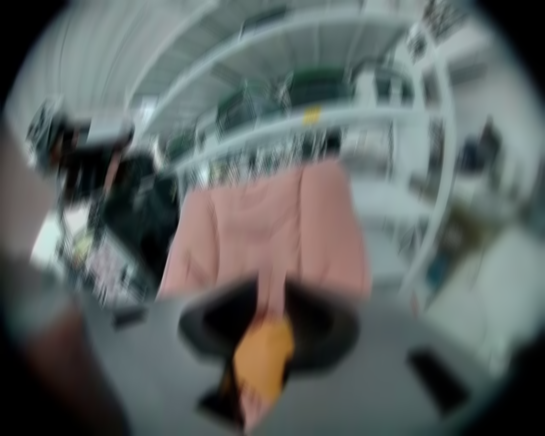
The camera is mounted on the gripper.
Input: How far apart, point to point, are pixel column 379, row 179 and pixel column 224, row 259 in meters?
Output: 1.137 m
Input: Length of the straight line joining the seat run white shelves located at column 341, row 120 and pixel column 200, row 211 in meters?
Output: 0.654 m
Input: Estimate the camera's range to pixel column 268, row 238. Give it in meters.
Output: 0.458 m
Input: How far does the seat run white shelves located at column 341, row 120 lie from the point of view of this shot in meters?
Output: 0.371 m
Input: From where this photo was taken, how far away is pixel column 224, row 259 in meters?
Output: 0.501 m
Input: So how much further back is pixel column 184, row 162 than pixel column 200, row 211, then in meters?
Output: 0.127 m
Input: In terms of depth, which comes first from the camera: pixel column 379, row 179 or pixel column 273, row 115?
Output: pixel column 273, row 115
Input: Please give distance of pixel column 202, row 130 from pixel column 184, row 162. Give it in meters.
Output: 0.264 m
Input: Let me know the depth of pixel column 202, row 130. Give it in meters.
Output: 0.693 m
